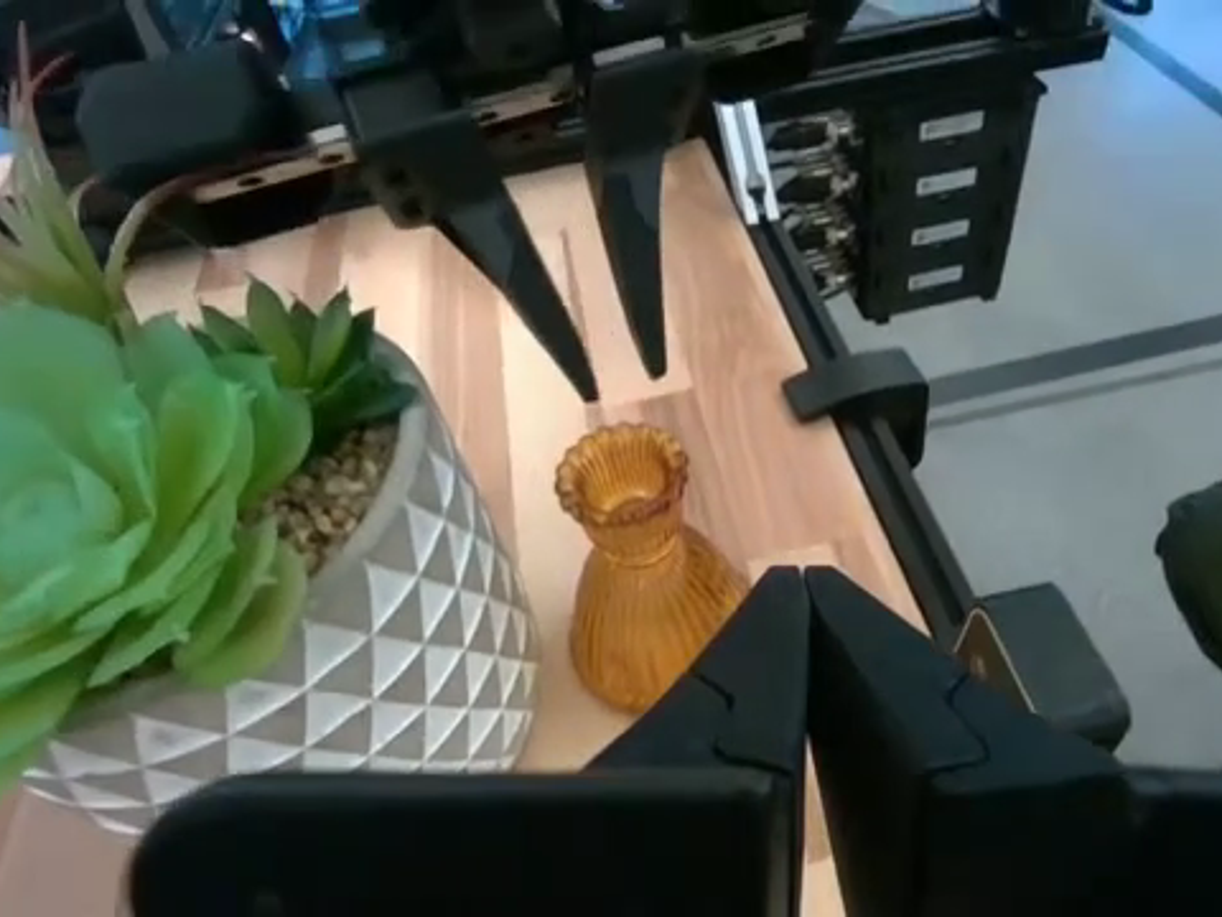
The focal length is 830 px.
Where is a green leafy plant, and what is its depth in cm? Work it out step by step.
Position in the image: (314, 342)
Edges: (251, 286), (383, 421)
Span in the image = √((383 - 251)² + (421 - 286)²) = 189 px
Actual span ≈ 5.2 cm
Distance from the camera = focal length × actual span / span in the image = 830 × 5.2 / 189 = 22.8 cm
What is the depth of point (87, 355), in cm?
18.1
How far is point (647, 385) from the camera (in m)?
0.413
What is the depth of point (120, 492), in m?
0.166
